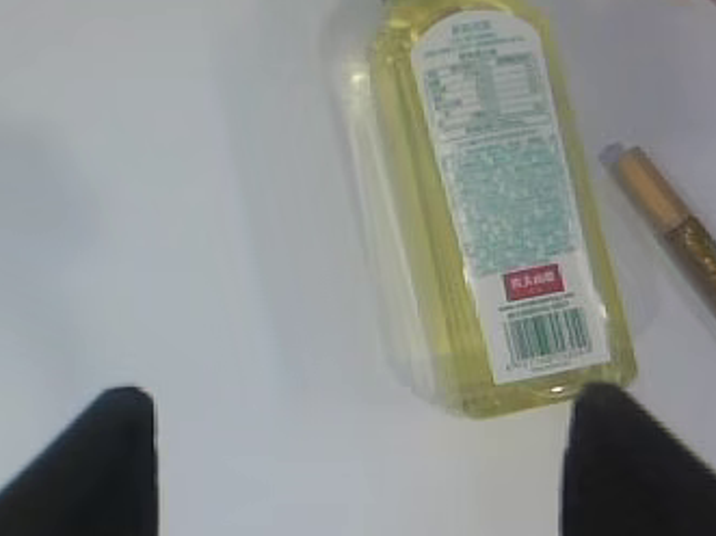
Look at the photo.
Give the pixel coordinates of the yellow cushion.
I can't find the yellow cushion in this picture.
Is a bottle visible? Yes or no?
Yes.
